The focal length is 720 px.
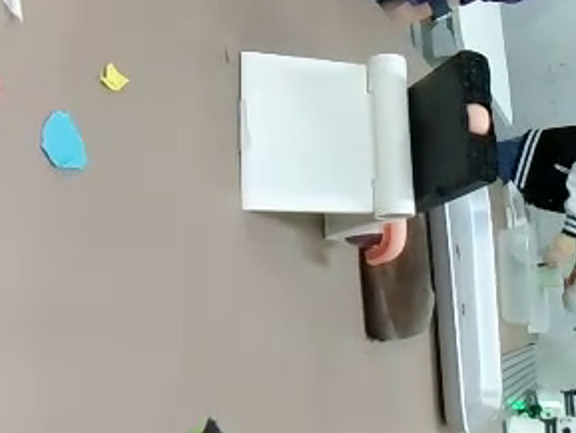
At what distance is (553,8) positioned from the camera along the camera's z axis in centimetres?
367.6

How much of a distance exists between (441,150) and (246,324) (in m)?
0.158

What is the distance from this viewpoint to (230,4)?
450 mm

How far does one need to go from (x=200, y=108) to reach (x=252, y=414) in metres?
0.181

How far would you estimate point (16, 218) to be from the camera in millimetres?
272

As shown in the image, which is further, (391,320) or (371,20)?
(371,20)

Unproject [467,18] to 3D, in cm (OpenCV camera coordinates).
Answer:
(33.9, -37.9, 131.9)

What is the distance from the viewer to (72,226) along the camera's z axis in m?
0.302

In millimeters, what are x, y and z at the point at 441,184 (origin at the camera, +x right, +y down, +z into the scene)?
(93, -19, 434)

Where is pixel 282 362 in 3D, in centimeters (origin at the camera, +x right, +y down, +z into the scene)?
(-0.5, 9.5, 46.6)

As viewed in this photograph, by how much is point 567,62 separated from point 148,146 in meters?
4.155

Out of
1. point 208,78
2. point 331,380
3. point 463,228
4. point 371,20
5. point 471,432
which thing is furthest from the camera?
point 463,228

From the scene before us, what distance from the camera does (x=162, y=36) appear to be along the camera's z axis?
375mm

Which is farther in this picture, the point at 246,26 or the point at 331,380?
the point at 331,380

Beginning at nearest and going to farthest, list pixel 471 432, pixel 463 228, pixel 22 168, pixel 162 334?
1. pixel 22 168
2. pixel 162 334
3. pixel 471 432
4. pixel 463 228

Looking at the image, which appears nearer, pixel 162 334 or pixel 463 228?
pixel 162 334

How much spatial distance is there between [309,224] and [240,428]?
0.173 m

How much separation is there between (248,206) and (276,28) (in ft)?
0.494

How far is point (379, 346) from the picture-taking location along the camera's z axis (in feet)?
2.098

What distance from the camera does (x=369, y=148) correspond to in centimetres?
46.1

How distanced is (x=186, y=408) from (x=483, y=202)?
824 mm

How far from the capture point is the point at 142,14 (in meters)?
0.361

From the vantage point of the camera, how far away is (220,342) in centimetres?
40.0
